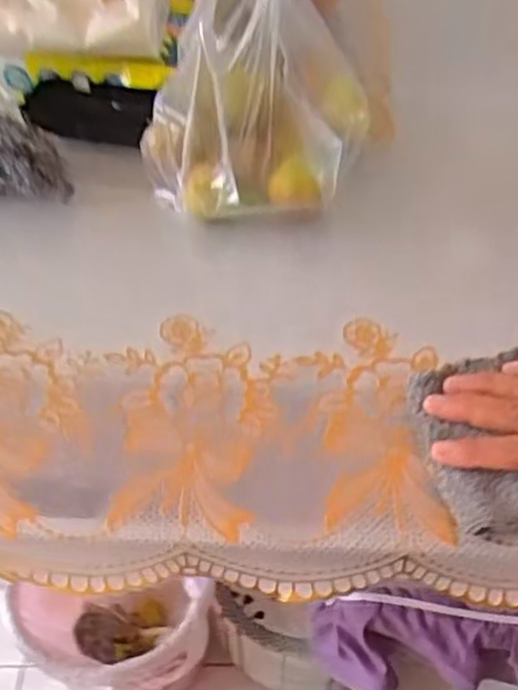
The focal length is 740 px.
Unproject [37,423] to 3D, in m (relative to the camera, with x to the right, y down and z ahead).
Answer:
(-0.129, 0.047, 0.443)

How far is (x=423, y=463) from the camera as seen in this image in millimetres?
413

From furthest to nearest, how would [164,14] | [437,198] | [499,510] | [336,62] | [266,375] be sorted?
[437,198]
[164,14]
[336,62]
[266,375]
[499,510]

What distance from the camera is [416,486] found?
406 mm

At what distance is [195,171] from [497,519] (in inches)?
12.19

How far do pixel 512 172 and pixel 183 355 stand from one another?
0.42 metres

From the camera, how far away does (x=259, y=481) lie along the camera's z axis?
41.5 cm

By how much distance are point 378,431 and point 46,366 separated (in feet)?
0.68

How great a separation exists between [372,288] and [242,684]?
700 millimetres

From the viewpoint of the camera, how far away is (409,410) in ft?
1.44

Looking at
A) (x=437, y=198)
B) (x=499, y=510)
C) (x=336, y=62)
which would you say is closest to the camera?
(x=499, y=510)

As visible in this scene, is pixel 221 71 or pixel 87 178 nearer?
pixel 221 71

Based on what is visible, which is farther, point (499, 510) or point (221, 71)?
point (221, 71)

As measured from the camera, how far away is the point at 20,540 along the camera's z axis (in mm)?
400

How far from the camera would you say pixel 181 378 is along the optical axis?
46.2 cm

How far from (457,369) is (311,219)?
0.17 m

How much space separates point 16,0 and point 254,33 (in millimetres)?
239

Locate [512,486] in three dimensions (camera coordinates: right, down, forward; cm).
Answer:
(13.8, 7.7, 38.9)

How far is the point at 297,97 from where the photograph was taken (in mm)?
512

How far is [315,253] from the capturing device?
548mm

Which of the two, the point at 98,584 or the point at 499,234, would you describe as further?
the point at 499,234

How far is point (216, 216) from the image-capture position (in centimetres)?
53.6

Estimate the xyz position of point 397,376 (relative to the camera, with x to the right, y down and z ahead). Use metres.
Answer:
(0.086, 0.020, 0.458)
